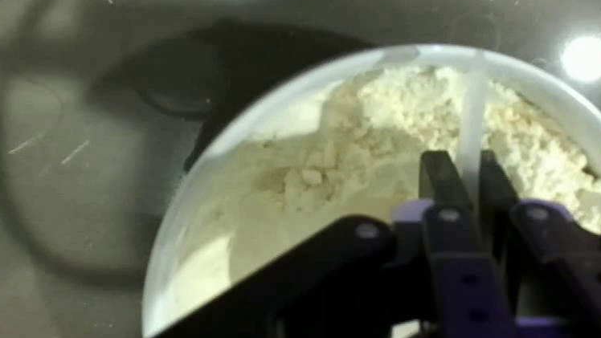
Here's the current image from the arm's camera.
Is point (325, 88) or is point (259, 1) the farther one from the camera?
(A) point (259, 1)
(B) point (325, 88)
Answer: A
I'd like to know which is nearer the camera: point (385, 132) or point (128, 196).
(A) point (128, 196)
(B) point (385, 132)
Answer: B
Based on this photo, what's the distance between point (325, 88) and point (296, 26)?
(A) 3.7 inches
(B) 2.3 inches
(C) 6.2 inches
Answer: B
